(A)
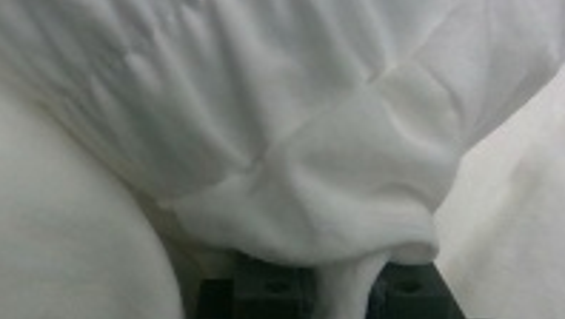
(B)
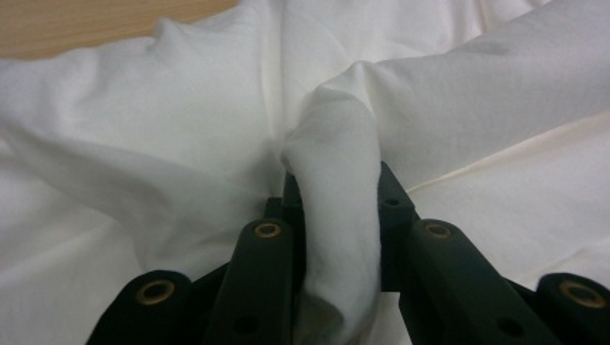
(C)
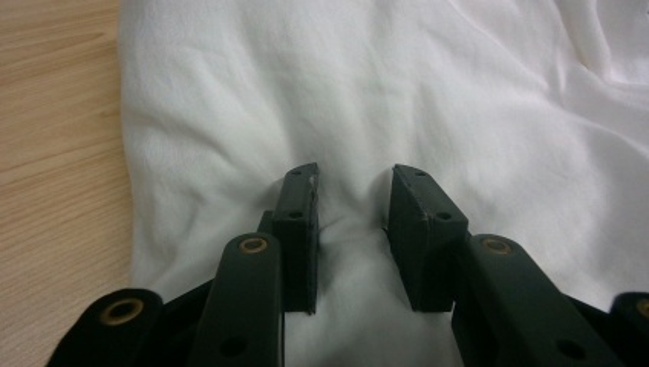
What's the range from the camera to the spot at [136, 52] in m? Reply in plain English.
I'd say 0.111 metres.

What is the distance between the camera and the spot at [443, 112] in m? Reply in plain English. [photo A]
I'd estimate 0.097 metres.

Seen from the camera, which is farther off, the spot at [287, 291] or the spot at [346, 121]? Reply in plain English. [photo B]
That would be the spot at [346, 121].

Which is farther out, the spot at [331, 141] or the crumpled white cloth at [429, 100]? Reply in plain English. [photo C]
The crumpled white cloth at [429, 100] lies farther out.

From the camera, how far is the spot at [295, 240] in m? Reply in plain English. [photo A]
Depth: 0.093 metres.

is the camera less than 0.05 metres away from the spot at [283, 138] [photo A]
No

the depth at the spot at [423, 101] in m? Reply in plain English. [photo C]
About 0.144 metres from the camera.

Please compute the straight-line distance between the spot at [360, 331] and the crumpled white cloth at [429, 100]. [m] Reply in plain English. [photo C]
Straight line: 0.102 metres.

